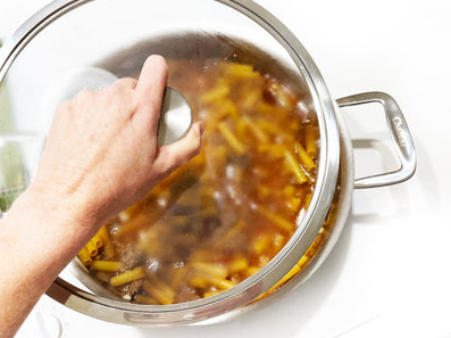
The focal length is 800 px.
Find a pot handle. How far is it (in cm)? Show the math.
Position in the image: (397, 135)
Endpoints: (375, 91), (399, 181)
Apparent span = sqrt((399 - 375)^2 + (181 - 91)^2) = 93 px
True span: about 7.1 cm
Distance from the camera = focal length * true span / apparent span = 800 * 7.1 / 93 = 61.1 cm
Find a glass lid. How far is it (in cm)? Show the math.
Position in the image: (219, 88)
Endpoints: (5, 43), (325, 214)
Apparent span = sqrt((325 - 5)^2 + (214 - 43)^2) = 363 px
True span: about 26.5 cm
Distance from the camera = focal length * true span / apparent span = 800 * 26.5 / 363 = 58.4 cm
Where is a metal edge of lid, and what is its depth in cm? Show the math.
Position in the image: (262, 22)
Endpoints: (3, 46), (314, 233)
Apparent span = sqrt((314 - 3)^2 + (233 - 46)^2) = 363 px
True span: about 26.0 cm
Distance from the camera = focal length * true span / apparent span = 800 * 26.0 / 363 = 57.3 cm
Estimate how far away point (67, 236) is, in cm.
49.5
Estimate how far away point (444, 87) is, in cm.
70.2
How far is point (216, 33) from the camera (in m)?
0.599
